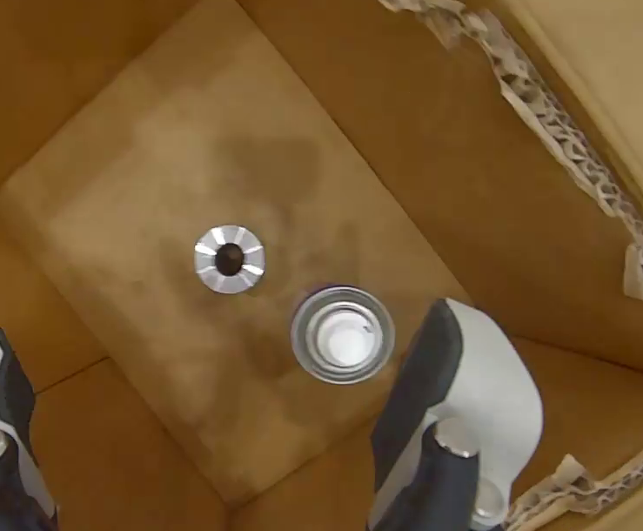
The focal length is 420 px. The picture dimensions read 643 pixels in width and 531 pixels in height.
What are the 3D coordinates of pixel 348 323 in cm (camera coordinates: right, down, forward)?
(1.1, 2.7, 19.3)

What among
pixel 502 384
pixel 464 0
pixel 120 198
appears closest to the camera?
pixel 502 384

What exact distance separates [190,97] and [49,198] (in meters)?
0.12

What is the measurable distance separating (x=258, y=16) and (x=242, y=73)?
0.118 feet

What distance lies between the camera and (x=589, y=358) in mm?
210

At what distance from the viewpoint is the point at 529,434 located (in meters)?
0.09

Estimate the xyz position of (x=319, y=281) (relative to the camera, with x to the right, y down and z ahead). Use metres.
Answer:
(-0.003, 0.013, 0.288)

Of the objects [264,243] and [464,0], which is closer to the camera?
[464,0]

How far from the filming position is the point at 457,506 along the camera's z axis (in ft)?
0.24

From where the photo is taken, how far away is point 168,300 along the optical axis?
0.28m

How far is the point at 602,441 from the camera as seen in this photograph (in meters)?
0.16

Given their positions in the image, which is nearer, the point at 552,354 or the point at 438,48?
the point at 438,48

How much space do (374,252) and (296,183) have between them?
0.07 m

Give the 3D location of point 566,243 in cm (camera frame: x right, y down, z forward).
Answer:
(8.7, -0.7, 17.0)

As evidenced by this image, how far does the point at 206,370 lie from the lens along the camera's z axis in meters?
0.28

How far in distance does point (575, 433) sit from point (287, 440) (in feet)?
0.57

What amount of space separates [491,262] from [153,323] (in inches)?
8.32

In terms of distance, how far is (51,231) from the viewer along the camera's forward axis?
0.889 feet

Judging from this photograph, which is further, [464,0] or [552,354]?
[552,354]

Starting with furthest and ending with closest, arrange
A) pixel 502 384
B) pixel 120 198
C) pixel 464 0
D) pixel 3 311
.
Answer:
pixel 120 198, pixel 3 311, pixel 464 0, pixel 502 384

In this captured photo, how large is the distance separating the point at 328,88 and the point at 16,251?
227 millimetres

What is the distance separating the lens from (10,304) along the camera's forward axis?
20.7 centimetres

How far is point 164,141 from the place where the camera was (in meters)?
0.28
